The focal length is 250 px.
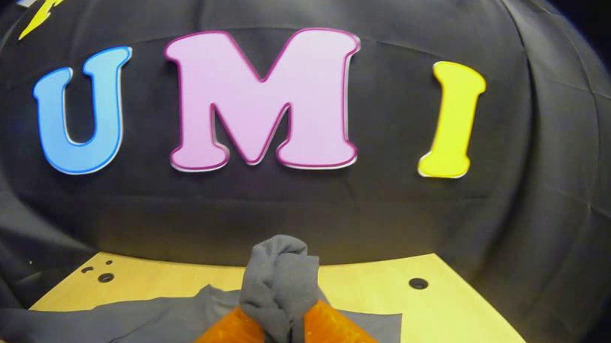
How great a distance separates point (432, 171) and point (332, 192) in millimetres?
248

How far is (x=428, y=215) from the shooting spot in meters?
0.564

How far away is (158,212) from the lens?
1.510 feet

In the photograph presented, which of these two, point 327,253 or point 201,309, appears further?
point 327,253

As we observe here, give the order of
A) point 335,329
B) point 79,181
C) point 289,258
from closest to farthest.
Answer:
point 335,329, point 289,258, point 79,181

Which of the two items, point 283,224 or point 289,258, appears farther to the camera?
point 283,224

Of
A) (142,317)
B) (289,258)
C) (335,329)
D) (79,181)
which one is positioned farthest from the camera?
(79,181)

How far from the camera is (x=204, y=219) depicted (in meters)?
0.485

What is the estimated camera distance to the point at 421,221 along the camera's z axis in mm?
569

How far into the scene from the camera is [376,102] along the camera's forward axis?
433 millimetres

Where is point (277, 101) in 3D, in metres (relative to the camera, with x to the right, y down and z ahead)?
(-0.046, -0.141, 0.406)

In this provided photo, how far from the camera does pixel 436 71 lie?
41.9cm

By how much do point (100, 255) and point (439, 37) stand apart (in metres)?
1.195

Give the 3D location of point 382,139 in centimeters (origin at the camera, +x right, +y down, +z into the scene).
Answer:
(15.6, -7.4, 46.3)

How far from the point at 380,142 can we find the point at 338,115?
0.107m

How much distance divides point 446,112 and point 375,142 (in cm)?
19.7

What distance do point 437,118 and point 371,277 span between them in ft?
1.516

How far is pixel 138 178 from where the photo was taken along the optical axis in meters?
0.416

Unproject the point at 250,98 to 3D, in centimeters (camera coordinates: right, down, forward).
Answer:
(-9.4, -14.9, 39.6)

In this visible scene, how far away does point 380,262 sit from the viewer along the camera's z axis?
619 mm

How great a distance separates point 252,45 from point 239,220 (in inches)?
15.89

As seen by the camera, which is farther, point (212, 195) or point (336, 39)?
point (212, 195)

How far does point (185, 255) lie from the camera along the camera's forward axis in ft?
1.761
